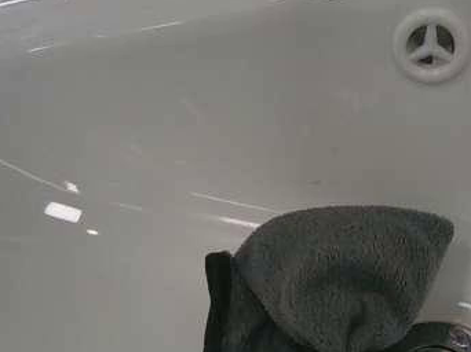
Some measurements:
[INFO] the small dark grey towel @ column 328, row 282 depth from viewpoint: 17 centimetres
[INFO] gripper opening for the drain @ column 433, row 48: 3 centimetres
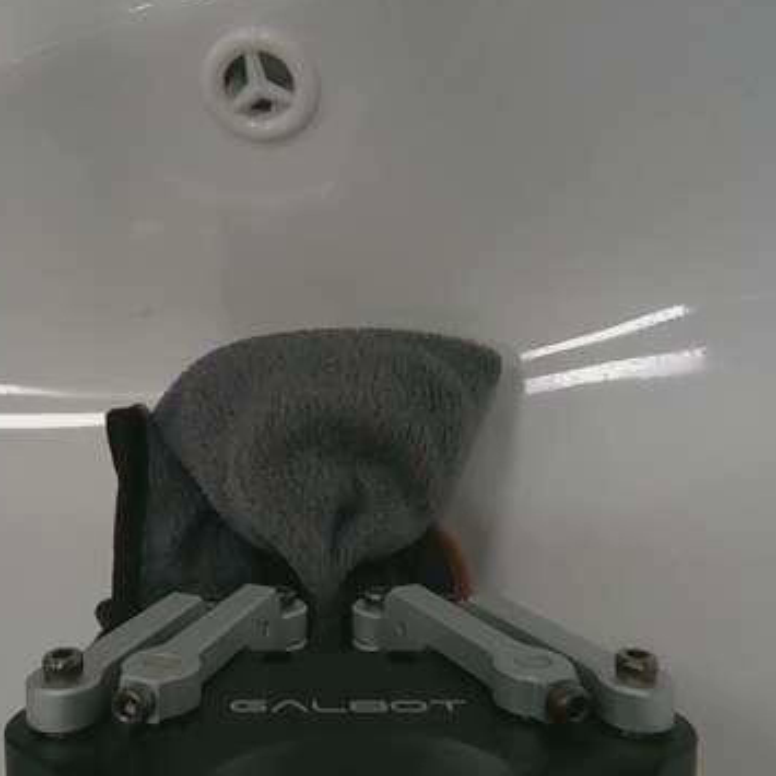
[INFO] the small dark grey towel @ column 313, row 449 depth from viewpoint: 18 centimetres
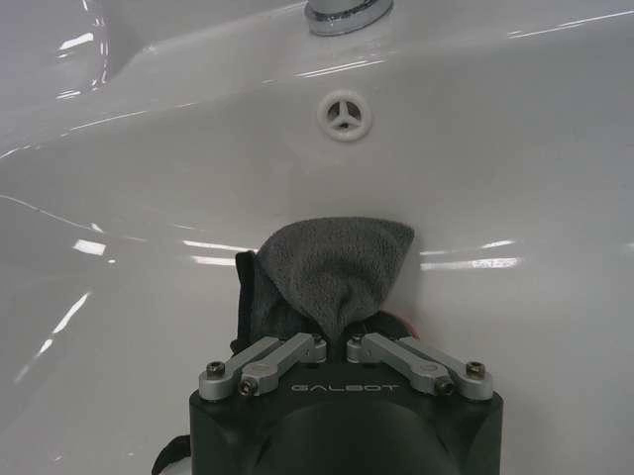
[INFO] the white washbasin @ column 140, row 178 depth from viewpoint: 25 centimetres
